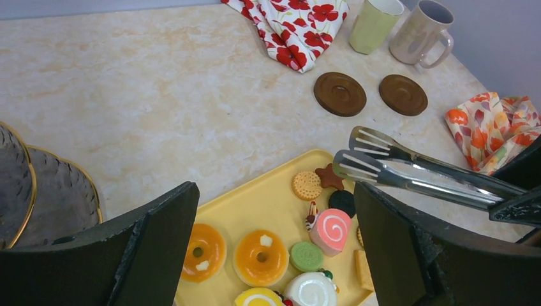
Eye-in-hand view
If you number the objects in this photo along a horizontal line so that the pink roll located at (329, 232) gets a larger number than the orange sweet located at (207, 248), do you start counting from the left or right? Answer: Left.
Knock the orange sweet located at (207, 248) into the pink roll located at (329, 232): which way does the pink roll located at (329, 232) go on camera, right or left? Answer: Right.
